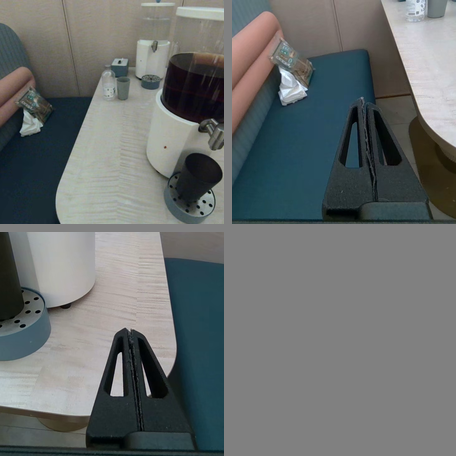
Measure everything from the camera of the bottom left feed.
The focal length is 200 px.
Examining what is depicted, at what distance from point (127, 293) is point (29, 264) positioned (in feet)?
0.65

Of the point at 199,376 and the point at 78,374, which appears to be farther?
the point at 199,376

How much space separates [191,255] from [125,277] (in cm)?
104.7

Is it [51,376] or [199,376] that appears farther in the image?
[199,376]

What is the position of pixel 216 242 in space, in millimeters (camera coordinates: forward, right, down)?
(1224, 643, -623)

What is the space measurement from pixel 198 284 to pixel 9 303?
37.98 inches

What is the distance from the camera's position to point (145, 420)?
7.1cm

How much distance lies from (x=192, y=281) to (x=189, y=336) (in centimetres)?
43.4

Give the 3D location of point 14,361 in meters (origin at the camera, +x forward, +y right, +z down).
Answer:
(0.285, -0.141, 0.025)

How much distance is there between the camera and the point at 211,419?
20.38 inches

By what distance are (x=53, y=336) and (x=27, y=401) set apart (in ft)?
0.38

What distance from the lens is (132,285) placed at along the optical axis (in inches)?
17.19

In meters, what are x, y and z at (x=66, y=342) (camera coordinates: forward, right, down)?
(0.314, -0.073, -0.002)

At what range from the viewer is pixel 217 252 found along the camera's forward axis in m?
1.26

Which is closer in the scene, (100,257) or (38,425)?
(100,257)

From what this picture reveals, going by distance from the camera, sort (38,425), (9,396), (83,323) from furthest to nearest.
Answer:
(38,425) > (83,323) > (9,396)

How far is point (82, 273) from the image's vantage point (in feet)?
1.15

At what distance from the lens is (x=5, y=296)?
25.6cm

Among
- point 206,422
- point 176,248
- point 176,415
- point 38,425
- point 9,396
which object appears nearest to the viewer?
point 176,415

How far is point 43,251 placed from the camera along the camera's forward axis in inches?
11.20

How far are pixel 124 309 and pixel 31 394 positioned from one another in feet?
0.72

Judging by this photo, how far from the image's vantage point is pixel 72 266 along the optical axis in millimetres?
325

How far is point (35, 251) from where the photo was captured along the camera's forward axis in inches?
11.09
